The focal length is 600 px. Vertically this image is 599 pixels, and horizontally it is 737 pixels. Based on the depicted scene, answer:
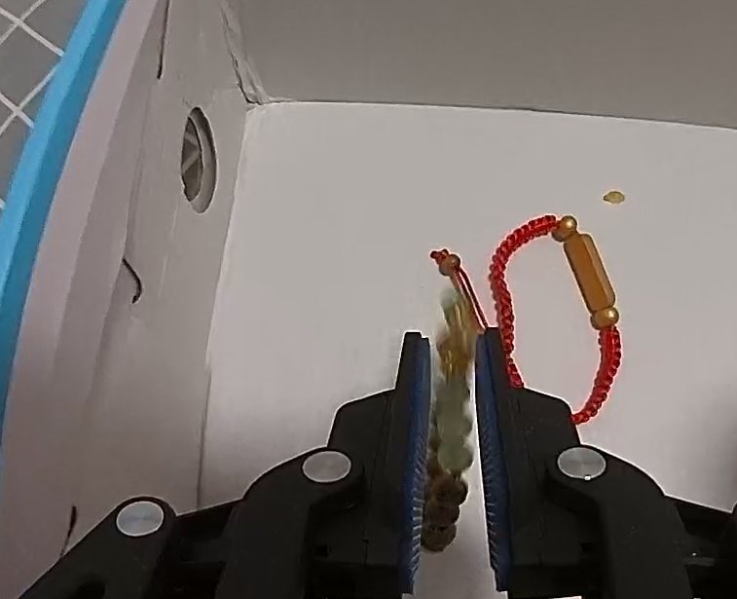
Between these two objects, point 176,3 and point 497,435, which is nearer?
point 497,435

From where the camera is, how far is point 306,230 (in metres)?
0.218

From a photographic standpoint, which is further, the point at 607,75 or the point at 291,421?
the point at 607,75

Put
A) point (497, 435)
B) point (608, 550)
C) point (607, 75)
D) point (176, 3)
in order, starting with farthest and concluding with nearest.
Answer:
point (607, 75), point (176, 3), point (497, 435), point (608, 550)

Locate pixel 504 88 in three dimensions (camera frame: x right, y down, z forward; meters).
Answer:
(0.054, -0.084, 0.225)

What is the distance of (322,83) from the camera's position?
0.750 feet

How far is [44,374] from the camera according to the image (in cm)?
9.3

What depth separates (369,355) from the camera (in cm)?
20.1

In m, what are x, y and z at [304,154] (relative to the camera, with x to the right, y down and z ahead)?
(-0.026, -0.056, 0.230)

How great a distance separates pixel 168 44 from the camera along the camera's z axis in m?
0.145

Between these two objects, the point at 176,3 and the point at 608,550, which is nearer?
the point at 608,550

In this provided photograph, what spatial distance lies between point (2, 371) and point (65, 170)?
38 mm

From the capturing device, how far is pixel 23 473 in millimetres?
86

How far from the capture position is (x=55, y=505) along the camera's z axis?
0.313 ft

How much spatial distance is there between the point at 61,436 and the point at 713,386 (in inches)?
8.04

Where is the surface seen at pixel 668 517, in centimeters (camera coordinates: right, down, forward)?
(3.6, 2.9, 6.5)

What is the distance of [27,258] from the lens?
89 millimetres

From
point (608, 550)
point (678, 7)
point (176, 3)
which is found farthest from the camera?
point (678, 7)

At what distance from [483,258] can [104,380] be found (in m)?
0.138

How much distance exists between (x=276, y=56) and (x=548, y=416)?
178 millimetres

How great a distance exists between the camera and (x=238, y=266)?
8.41 inches

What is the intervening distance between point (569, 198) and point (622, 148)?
3.9 cm

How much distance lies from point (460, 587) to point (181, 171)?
0.504ft
